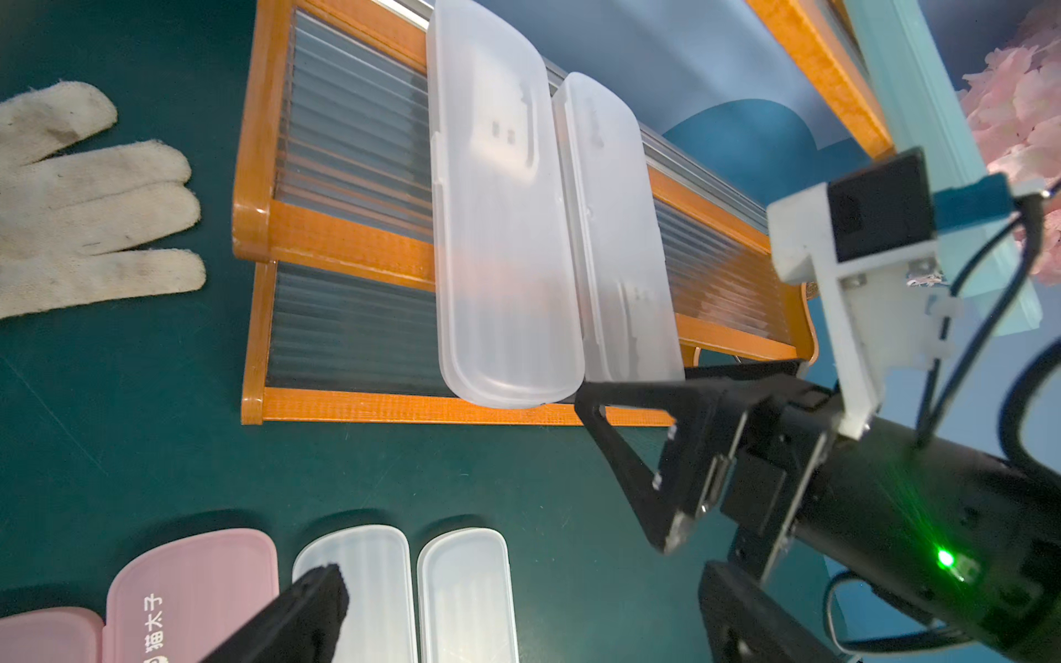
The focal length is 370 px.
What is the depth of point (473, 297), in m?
0.162
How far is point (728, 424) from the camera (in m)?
0.135
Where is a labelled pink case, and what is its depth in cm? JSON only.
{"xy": [197, 585], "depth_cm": 20.6}
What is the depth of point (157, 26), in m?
0.268
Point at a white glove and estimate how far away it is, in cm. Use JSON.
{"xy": [90, 203], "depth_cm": 22.3}
